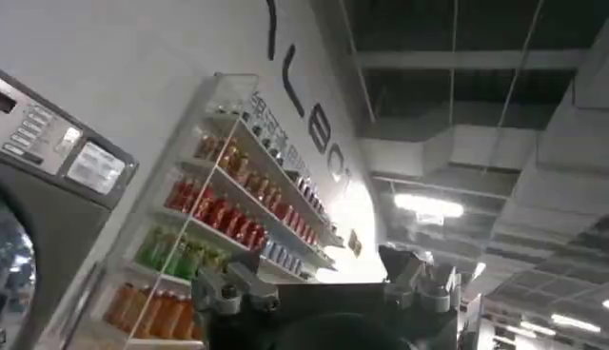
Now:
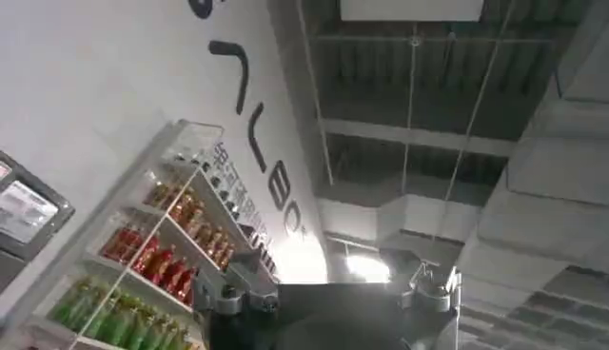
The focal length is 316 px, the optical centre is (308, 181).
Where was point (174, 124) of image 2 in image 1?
[211, 77]
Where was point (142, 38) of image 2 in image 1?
out of view
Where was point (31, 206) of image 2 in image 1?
[104, 163]
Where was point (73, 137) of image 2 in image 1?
[123, 102]
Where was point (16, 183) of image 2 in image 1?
[89, 143]
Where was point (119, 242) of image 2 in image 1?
[179, 194]
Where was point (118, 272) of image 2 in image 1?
[183, 220]
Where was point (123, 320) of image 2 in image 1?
[194, 261]
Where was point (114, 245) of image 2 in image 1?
[175, 197]
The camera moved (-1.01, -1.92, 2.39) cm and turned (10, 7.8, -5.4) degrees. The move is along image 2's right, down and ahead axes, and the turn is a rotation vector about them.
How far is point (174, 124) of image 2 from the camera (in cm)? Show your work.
Match in image 1: (211, 77)
Lens distortion: small
Corrected for the turn = (211, 77) rotated by (-10, -7.8, 5.4) degrees = (175, 121)
Disparity in y = 121 - 124 = -3 px, too small to triangulate
Estimated depth ≈ 206.7 cm
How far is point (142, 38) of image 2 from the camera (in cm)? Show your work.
Match in image 1: out of view, so can't triangulate
Estimated depth ≈ 173.5 cm
